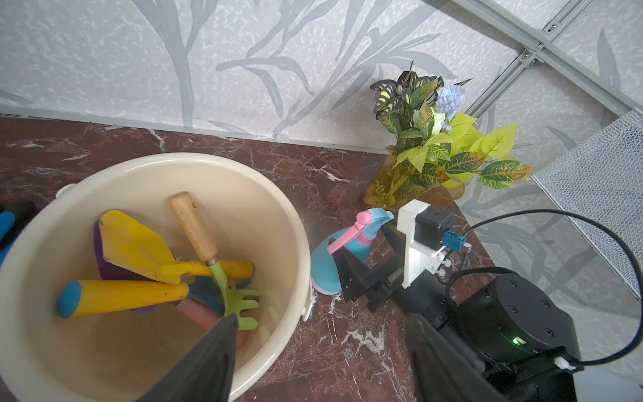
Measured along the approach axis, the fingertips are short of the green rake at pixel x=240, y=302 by 0.158 m.
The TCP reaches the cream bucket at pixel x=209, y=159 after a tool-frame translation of 0.123 m left, 0.013 m up and 0.180 m forward.
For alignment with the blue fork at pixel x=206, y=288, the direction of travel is left.
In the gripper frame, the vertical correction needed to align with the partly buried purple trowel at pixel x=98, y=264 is 0.047 m down.
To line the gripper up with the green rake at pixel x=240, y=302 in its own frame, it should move 0.111 m left and 0.173 m down.
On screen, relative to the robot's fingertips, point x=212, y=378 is lower.
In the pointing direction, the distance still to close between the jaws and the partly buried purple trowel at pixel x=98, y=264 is 0.089 m.
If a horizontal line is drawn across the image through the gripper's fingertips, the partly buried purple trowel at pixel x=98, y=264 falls above it.
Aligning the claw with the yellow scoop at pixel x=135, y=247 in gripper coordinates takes 0.182 m left and 0.052 m down.
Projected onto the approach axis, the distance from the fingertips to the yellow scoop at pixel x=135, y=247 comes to 0.116 m.
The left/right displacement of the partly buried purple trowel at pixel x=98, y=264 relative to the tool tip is 0.193 m left.
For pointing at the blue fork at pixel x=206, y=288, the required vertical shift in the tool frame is down.
